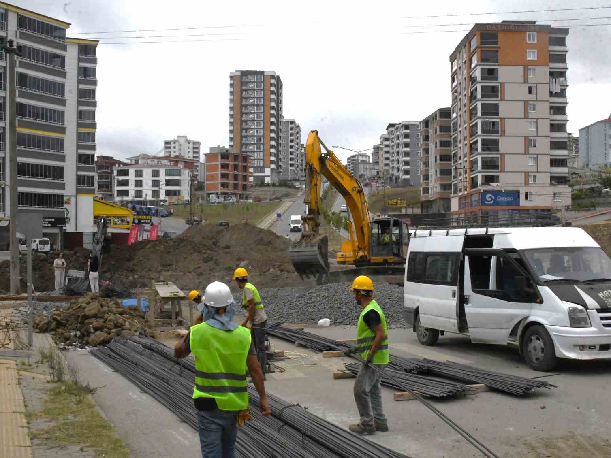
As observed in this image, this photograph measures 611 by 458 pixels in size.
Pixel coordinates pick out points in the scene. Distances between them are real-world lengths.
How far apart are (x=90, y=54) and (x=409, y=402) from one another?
71.8 meters

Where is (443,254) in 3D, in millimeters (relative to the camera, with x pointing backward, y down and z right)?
(-12366, 523, 2876)

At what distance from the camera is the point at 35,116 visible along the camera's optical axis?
5877 centimetres

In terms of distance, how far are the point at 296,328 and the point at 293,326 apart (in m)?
1.05

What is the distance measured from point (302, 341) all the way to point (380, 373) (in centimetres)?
677

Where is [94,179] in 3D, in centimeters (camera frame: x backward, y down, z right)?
(-6520, -544, -2327)

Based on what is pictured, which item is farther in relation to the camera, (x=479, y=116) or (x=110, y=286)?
(x=479, y=116)

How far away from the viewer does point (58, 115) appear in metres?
60.8

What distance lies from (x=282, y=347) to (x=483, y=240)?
5.01 meters

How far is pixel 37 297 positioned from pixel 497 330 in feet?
57.4

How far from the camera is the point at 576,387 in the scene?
28.9ft

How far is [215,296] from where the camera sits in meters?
4.44

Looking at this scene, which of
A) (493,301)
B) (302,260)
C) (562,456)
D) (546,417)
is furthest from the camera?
(302,260)

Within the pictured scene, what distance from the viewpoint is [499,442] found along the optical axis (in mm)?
6536

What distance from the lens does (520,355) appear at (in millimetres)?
11414

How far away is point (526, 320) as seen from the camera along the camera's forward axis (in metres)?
10.2

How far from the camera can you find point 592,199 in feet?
226

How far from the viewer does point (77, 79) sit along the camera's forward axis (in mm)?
65250

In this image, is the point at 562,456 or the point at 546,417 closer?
the point at 562,456

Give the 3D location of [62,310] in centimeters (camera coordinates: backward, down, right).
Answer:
(-1628, 225, -669)

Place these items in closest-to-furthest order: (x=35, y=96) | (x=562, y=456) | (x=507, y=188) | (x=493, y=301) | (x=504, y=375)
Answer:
1. (x=562, y=456)
2. (x=504, y=375)
3. (x=493, y=301)
4. (x=35, y=96)
5. (x=507, y=188)

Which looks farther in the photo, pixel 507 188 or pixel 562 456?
pixel 507 188

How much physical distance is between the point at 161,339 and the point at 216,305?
35.5 feet
